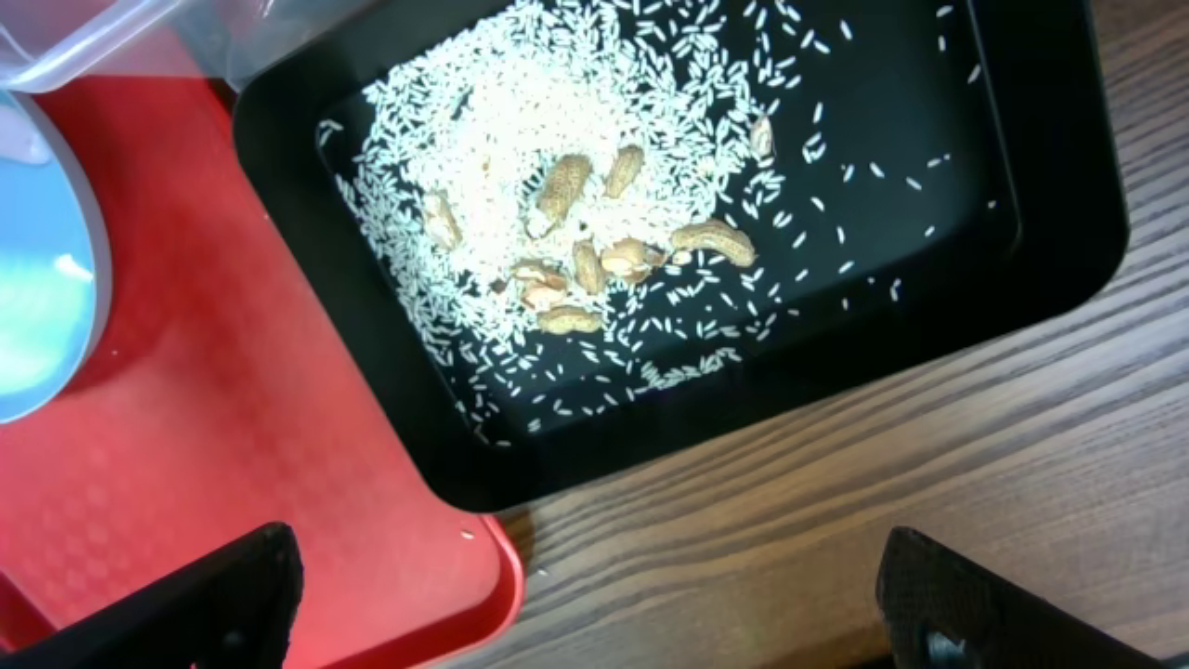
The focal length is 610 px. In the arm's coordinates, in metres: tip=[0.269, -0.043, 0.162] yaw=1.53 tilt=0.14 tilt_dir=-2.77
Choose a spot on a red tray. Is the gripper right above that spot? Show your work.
Red tray: pixel (212, 433)
Where the gripper would land: (613, 298)
Error right in the image: about -0.196 m
Error up in the image: about -0.075 m
Image right, in the arm's axes = (cos(yaw), sin(yaw)) = (cos(1.53), sin(1.53)) = (0.041, 0.999)
Image up, in the arm's axes = (-sin(yaw), cos(yaw)) = (-0.999, 0.041)
Move = error right * image right + error up * image up = -0.196 * (0.041, 0.999) + (-0.075) * (-0.999, 0.041) = (0.067, -0.199) m
New position = tip + move = (0.269, -0.043) + (0.067, -0.199) = (0.336, -0.242) m
Length of the move = sqrt(0.067^2 + (-0.199)^2) = 0.210 m
Lined up (within 0.02 m)? 0.210 >= 0.02, so no
